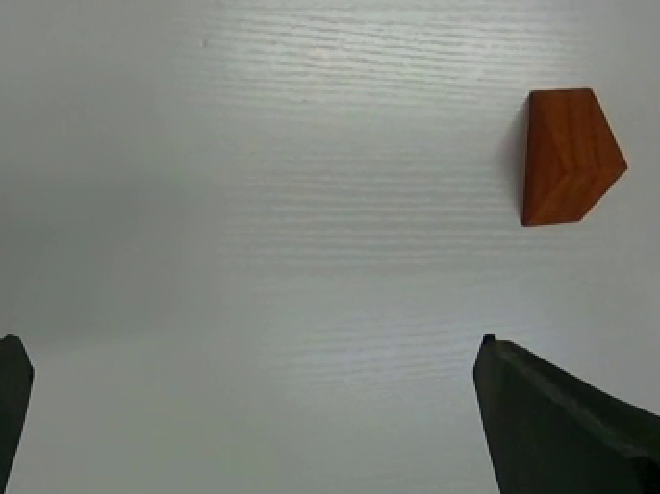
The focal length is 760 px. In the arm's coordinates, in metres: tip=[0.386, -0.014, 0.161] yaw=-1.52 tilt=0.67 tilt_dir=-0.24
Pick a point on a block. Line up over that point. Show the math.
Block: at (572, 164)
Spot straight below the gripper: (177, 219)
Offset right in the image ≈ 0.154 m
Offset up in the image ≈ 0.019 m
Image right, in the arm's axes = (cos(yaw), sin(yaw)) = (cos(-1.52), sin(-1.52)) = (0.051, -0.999)
Image up, in the arm's axes = (-sin(yaw), cos(yaw)) = (0.999, 0.051)
Move = offset right × image right + offset up × image up = 0.154 × (0.051, -0.999) + 0.019 × (0.999, 0.051) = (0.027, -0.153) m
Target = tip + move = (0.386, -0.014) + (0.027, -0.153) = (0.413, -0.167) m
Length of the move = √(0.027² + (-0.153)²) = 0.155 m
Already lined up (within 0.02 m)? 0.155 ≥ 0.02, so no
